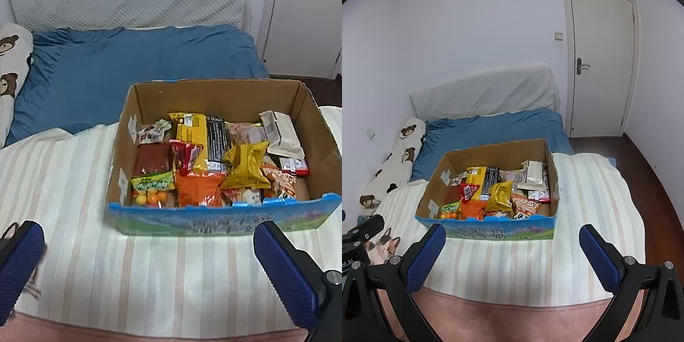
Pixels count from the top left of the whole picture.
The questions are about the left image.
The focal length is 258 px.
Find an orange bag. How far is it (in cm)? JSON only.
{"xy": [198, 190], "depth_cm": 37.6}
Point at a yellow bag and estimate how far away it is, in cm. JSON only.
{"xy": [244, 167], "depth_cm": 35.9}
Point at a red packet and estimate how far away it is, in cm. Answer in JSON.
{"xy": [152, 159], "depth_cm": 45.6}
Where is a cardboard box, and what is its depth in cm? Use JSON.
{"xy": [325, 152], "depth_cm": 33.9}
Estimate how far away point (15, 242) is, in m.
0.087
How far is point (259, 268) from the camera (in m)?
0.324
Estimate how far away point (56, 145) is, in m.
0.475
